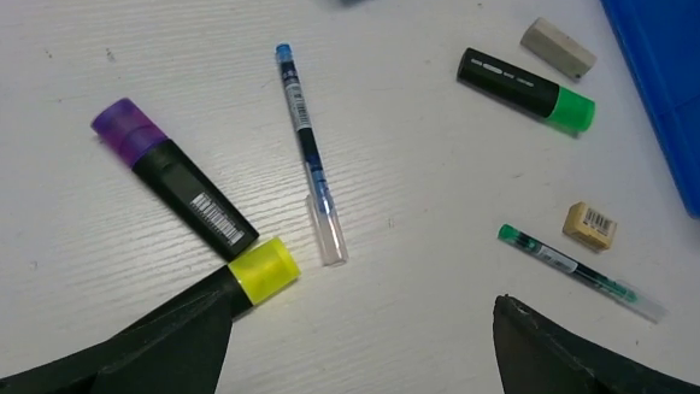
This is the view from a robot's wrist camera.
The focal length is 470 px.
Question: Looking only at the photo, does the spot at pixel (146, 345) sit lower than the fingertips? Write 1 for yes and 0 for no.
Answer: 1

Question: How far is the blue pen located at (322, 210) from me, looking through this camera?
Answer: about 28.3 centimeters

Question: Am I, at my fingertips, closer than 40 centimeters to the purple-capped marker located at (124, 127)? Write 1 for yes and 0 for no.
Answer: 1

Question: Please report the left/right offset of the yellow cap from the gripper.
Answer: left 5.7 centimeters

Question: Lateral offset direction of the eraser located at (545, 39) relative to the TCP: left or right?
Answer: right

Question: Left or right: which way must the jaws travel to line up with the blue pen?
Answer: left

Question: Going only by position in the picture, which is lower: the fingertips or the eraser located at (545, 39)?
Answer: the fingertips

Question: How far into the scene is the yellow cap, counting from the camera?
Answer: about 25.7 centimeters

